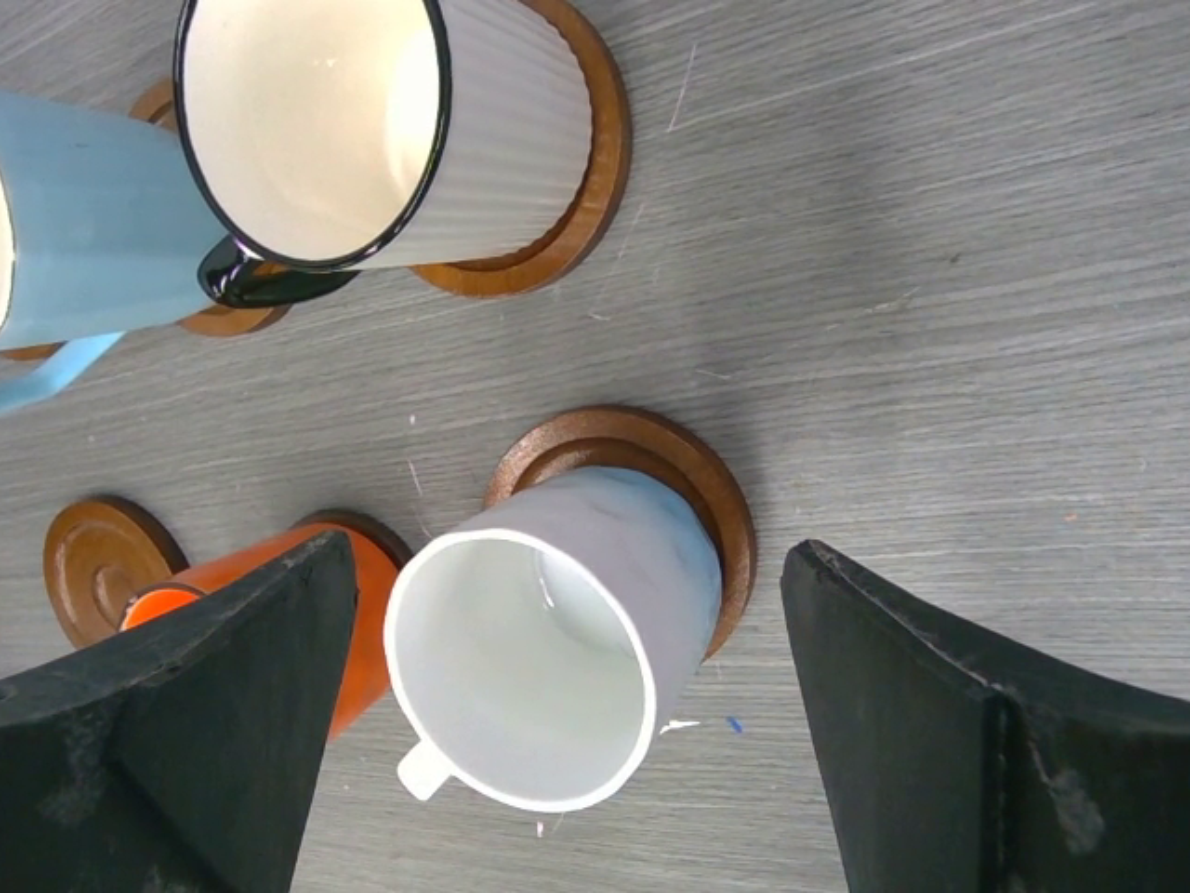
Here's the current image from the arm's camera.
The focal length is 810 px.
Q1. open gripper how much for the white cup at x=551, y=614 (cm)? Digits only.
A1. 9.8

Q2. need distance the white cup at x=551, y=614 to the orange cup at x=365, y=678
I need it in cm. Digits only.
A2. 8.4

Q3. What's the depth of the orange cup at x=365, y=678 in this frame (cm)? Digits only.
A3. 33.0

